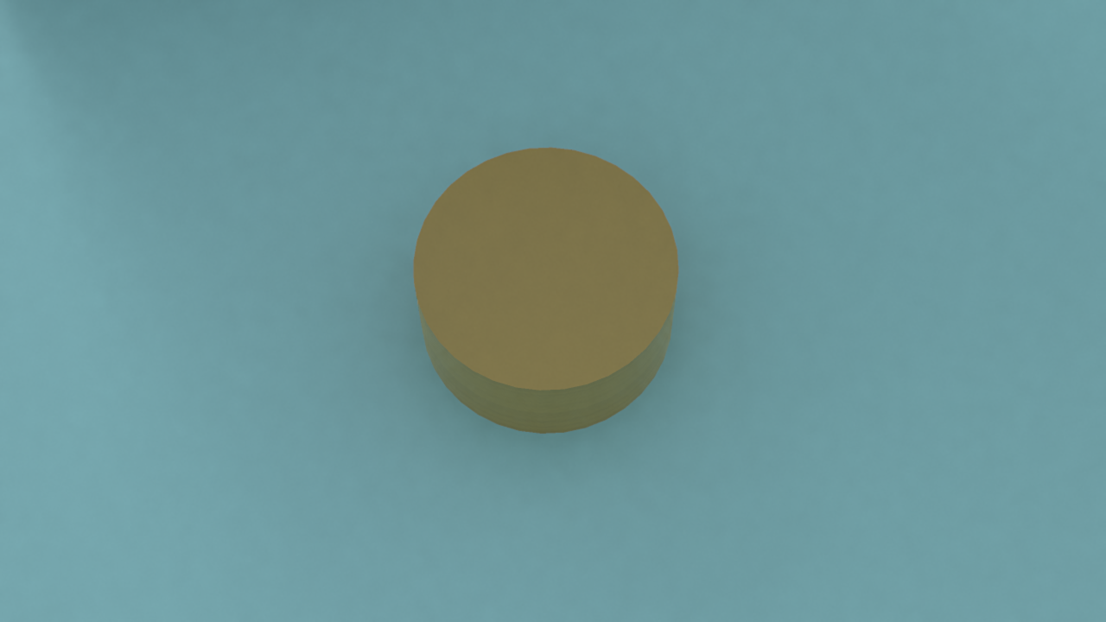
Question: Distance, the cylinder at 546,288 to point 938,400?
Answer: 7.0 centimeters.

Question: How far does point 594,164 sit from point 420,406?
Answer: 5.0 centimeters.

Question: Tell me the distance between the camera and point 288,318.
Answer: 34.4 centimeters.

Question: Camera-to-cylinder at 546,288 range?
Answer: 32.3 centimeters.

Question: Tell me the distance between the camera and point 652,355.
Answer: 32.7 centimeters.

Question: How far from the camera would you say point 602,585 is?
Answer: 32.6 centimeters.

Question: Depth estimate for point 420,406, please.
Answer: 33.8 centimeters.

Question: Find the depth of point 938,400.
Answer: 33.8 centimeters.

